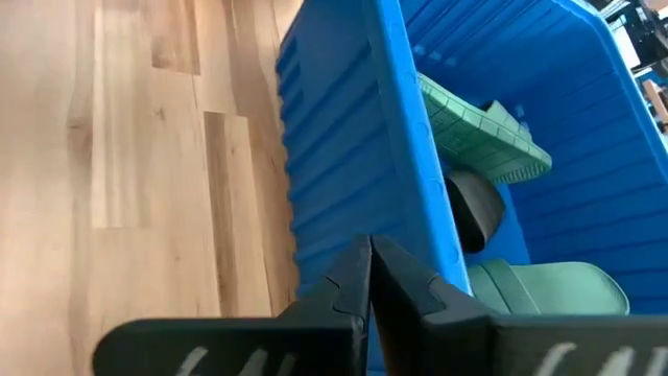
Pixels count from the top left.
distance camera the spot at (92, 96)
28 centimeters

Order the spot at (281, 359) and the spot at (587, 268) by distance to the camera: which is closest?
the spot at (281, 359)

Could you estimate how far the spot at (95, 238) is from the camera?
25 centimeters

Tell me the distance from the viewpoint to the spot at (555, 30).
46 centimeters

